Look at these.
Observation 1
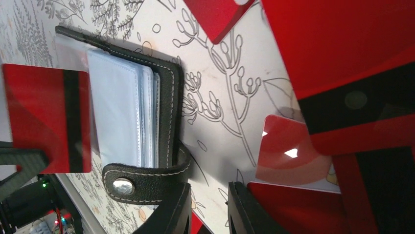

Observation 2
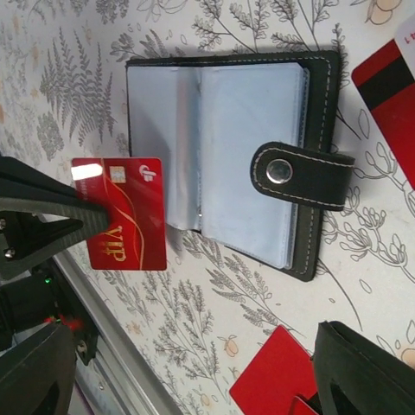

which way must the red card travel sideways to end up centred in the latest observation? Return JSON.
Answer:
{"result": "right"}
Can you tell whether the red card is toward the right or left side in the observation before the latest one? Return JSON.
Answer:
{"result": "left"}
